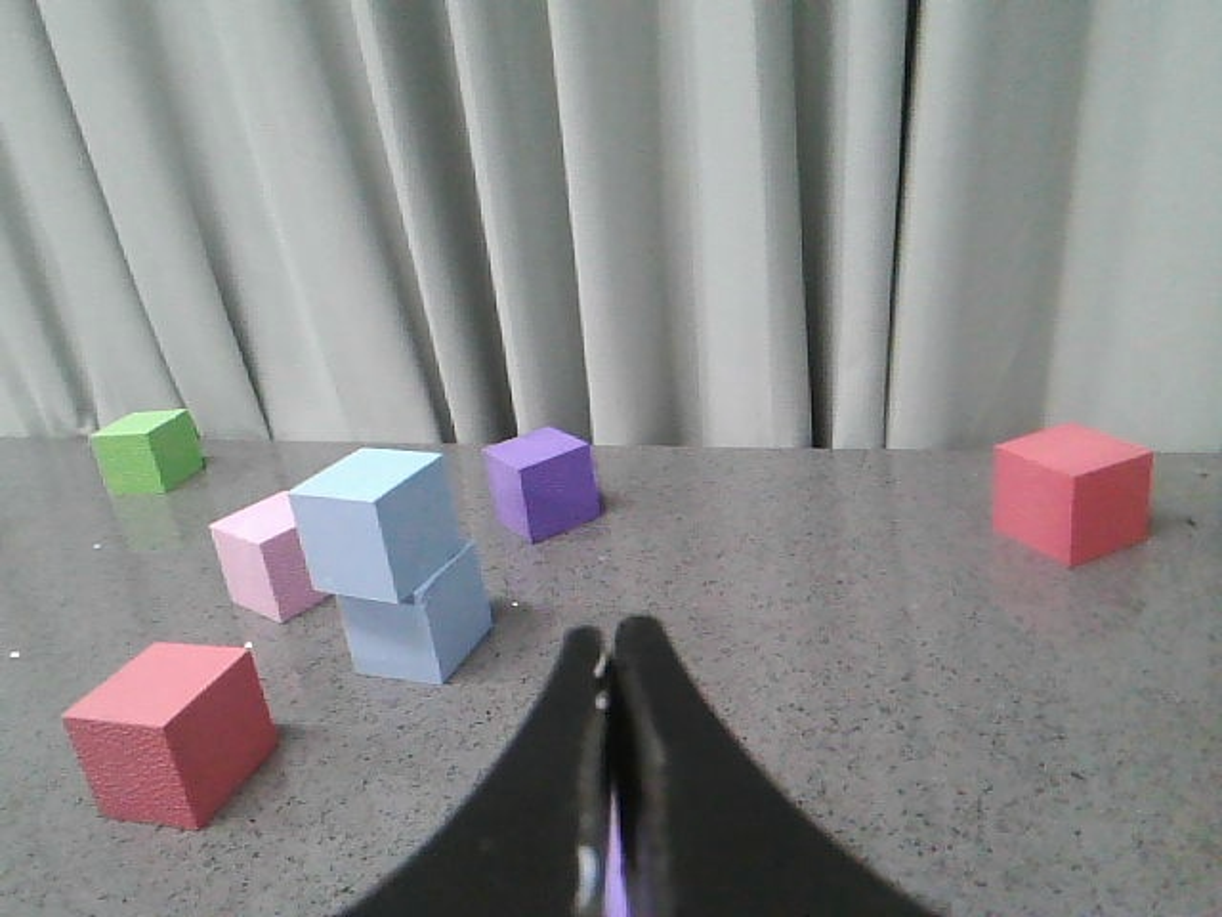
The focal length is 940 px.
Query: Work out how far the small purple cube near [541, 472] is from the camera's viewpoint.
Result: ~0.665 m.
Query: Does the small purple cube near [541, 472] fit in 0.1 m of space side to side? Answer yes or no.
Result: Yes.
